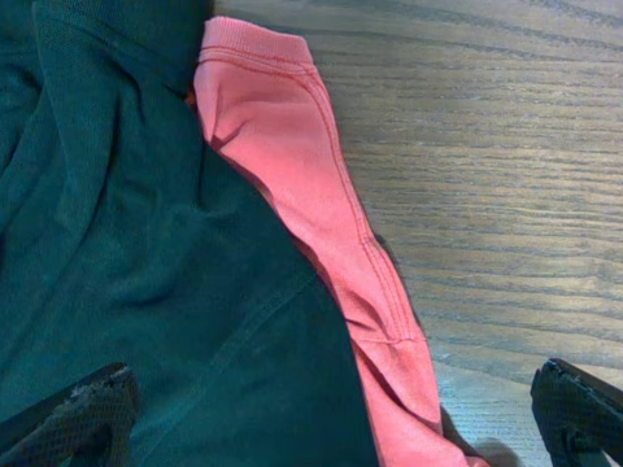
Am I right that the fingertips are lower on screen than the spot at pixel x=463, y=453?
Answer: no
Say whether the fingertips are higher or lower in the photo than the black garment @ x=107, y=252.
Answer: lower
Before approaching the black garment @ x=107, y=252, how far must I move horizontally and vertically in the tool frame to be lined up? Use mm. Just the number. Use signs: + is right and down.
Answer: -121, 34
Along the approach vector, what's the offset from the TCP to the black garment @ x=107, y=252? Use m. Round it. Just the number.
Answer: 0.12
